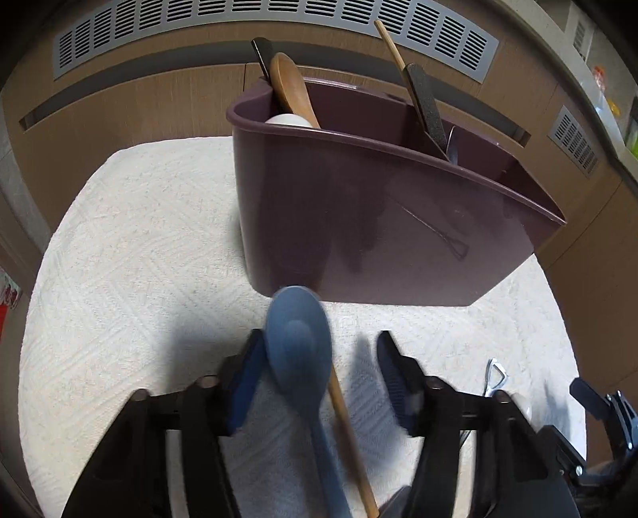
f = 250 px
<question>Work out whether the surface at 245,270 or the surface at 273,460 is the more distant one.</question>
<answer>surface at 245,270</answer>
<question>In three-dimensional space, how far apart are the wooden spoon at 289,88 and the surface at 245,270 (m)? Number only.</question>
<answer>0.110</answer>
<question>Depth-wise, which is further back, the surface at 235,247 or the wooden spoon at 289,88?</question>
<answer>surface at 235,247</answer>
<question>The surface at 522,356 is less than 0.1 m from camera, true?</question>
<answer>No</answer>
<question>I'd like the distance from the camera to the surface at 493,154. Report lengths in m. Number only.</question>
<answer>0.131</answer>
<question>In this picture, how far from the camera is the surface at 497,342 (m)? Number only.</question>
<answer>0.154</answer>
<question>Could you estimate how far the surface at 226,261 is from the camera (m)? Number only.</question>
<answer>0.153</answer>
